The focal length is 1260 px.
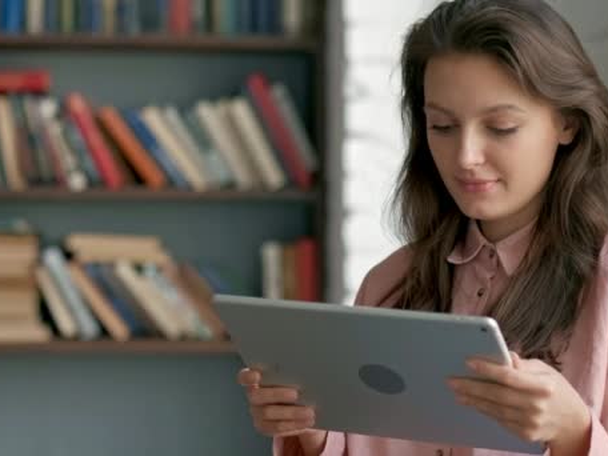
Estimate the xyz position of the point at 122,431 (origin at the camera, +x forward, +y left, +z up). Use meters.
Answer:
(3.59, 0.52, -0.58)

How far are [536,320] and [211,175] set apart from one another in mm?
2168

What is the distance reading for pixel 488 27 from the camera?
1.31 meters

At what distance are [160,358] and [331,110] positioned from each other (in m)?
0.87

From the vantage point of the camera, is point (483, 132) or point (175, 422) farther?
point (175, 422)

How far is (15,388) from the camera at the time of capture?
11.7 feet

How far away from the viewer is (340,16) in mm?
3030

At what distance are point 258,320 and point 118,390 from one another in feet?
8.00

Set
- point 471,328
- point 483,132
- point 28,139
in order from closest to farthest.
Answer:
point 471,328
point 483,132
point 28,139

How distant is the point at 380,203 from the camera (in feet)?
9.38

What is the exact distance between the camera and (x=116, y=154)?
134 inches

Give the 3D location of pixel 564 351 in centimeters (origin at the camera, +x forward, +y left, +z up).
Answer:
(129, -27, -13)

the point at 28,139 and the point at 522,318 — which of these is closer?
the point at 522,318

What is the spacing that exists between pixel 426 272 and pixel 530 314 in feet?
0.62

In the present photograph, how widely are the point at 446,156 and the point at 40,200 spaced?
237 centimetres

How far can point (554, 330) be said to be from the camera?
1300 mm

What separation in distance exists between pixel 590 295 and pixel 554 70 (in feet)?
0.77

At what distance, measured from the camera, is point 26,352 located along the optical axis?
3.38m

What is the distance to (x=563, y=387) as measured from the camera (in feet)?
3.66

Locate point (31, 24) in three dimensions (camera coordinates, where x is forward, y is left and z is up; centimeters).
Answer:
(338, 73, 54)

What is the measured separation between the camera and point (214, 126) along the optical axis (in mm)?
3403

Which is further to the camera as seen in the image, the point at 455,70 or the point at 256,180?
the point at 256,180

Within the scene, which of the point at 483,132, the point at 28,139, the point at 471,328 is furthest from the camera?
the point at 28,139
